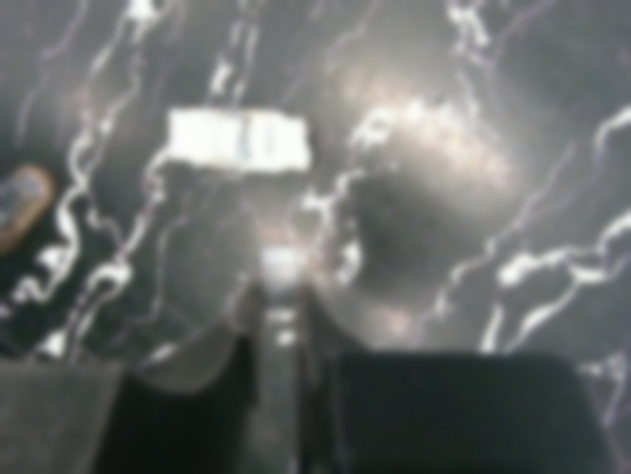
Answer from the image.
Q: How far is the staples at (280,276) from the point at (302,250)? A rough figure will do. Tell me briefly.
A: Close to 104 millimeters.
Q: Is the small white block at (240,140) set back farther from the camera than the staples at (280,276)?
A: yep
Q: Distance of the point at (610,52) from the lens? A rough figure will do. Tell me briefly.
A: The depth is 207 millimeters.
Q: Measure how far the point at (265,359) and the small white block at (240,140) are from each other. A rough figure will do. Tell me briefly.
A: Roughly 133 millimeters.
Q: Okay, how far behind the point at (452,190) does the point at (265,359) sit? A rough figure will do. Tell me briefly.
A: That's about 35 millimeters.
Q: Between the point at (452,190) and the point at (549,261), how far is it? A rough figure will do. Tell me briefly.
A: About 63 millimeters, straight-line.
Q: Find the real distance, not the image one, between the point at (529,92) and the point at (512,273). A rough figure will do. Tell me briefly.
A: It comes to 92 millimeters.
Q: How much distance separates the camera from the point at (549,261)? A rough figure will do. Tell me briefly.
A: Roughly 227 millimeters from the viewpoint.
